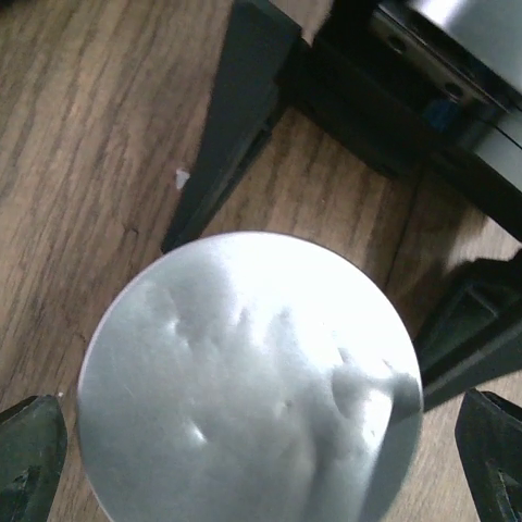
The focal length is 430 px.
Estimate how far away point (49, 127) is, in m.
0.166
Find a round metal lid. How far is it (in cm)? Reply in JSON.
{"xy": [250, 383], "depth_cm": 9.8}
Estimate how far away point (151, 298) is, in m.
0.098
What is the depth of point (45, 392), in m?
0.157
